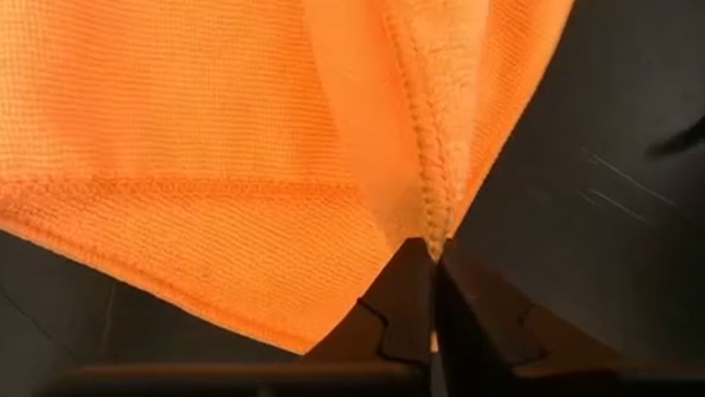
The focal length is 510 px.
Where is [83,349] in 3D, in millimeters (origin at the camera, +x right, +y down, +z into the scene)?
(-88, 49, 173)

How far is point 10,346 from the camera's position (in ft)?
0.55

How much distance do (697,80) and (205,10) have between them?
0.22 meters

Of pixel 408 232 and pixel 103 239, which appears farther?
pixel 103 239

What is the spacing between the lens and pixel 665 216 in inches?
9.22

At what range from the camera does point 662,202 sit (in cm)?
23.2

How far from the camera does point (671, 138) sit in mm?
229

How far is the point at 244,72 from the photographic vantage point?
0.15 metres

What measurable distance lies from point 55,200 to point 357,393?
12.6 cm

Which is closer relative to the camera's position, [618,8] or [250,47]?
[250,47]

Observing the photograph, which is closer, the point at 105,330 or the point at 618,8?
the point at 105,330

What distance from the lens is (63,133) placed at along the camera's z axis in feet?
0.44

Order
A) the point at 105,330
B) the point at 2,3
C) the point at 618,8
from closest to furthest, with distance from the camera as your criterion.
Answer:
the point at 2,3
the point at 105,330
the point at 618,8

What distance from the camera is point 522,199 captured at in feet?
0.69

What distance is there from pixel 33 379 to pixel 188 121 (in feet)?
0.33

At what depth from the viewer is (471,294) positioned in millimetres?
77

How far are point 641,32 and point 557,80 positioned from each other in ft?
0.17

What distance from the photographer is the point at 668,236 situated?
0.24m

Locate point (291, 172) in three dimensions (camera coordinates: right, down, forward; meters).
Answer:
(-0.019, -0.008, 0.157)

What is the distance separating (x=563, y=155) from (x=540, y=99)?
27 millimetres

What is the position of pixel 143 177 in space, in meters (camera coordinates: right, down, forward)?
(-0.058, -0.006, 0.145)

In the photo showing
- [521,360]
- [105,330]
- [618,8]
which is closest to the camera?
[521,360]

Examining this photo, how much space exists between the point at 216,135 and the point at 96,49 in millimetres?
39
